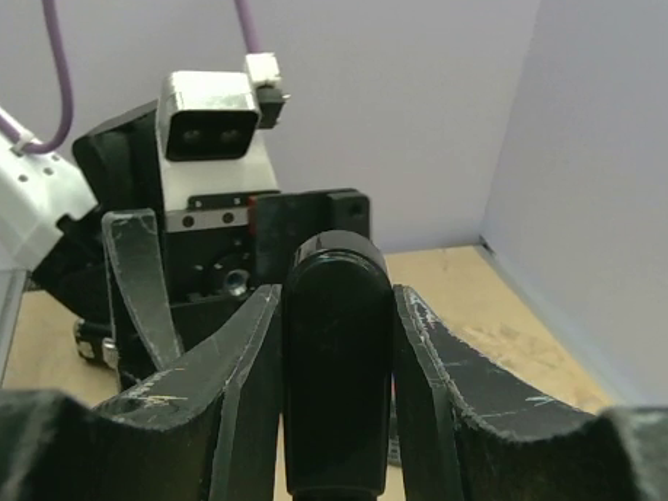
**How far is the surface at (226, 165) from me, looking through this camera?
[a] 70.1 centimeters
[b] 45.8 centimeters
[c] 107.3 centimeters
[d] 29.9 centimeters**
[d]

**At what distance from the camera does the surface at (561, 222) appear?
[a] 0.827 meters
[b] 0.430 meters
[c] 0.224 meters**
[a]

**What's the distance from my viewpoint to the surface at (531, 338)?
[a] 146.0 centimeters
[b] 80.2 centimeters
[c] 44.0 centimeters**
[b]

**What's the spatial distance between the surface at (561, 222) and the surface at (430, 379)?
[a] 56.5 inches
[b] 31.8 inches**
[b]

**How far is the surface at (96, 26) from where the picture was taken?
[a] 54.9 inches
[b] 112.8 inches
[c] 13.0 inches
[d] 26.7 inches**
[d]

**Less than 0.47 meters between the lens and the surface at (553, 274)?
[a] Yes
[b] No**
[b]

